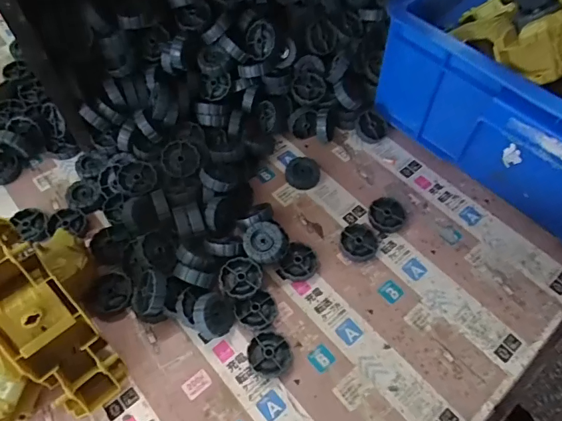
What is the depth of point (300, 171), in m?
0.484
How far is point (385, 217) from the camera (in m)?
0.452
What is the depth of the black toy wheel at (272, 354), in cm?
37.9
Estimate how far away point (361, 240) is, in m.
0.435
